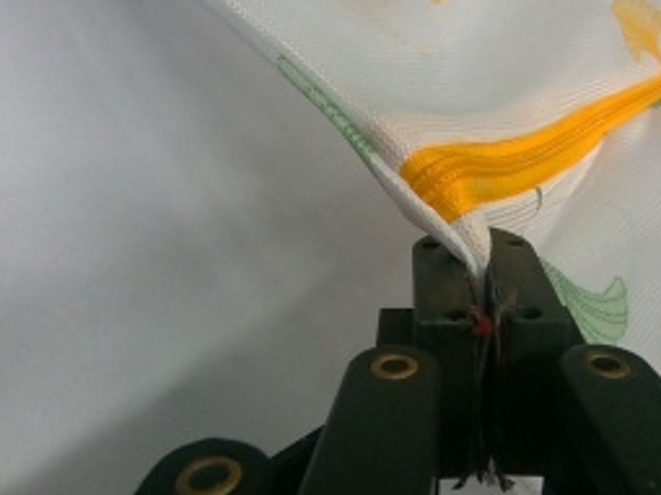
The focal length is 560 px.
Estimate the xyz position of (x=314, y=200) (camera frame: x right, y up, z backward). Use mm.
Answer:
(-4, 13, -158)

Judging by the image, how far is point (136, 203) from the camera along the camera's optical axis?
0.14m

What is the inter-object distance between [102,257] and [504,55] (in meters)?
0.17

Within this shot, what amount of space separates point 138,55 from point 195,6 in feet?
0.09

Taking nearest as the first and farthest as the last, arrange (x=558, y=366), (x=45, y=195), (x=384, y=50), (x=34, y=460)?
(x=558, y=366) < (x=34, y=460) < (x=45, y=195) < (x=384, y=50)

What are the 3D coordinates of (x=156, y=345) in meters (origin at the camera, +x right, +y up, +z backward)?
(-0.037, -0.021, -0.127)

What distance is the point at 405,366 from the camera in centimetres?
7.2

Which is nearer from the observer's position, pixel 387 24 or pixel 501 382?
pixel 501 382

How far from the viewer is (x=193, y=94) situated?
16.2 centimetres

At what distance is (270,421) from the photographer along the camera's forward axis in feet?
0.41

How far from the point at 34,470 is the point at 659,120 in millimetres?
262

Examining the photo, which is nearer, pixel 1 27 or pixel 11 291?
pixel 11 291

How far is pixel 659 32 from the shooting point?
270mm

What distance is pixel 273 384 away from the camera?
130 mm

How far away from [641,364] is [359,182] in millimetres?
109

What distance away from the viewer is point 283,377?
5.19 inches

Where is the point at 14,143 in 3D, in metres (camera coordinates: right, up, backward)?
(-0.071, 0.024, -0.140)

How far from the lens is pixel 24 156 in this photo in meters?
0.14

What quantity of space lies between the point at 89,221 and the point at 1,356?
3.4 cm

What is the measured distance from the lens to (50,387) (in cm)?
11.8

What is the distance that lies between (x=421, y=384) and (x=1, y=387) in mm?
88

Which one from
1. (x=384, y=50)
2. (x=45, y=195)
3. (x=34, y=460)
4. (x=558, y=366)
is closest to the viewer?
(x=558, y=366)

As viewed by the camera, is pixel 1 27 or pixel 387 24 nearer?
pixel 1 27
